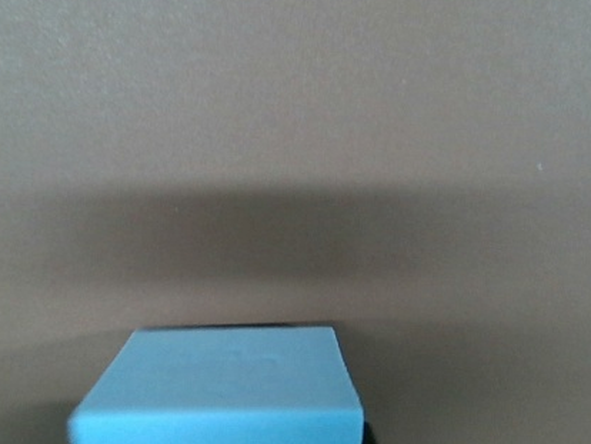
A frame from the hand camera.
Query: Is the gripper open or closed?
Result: I can't tell, because no gripper fingers are clearly visible in the photo.
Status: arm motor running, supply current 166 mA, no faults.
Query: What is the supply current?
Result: 166 mA
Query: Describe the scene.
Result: A light blue, box-like block sits at the bottom edge of the view, partly cut off. Behind it is a plain brownish-grey surface with a soft, dark shadow band across it and a few pale specks.
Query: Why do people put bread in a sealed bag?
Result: A sealed bag keeps bread from drying out and going stale too quickly.
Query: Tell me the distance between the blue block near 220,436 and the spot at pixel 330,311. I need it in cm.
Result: About 6.7 cm apart.
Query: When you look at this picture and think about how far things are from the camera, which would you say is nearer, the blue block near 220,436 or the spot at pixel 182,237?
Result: The blue block near 220,436 is closer to the camera.
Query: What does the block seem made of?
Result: It looks like smooth plastic or painted material, though the blur makes it hard to be sure.
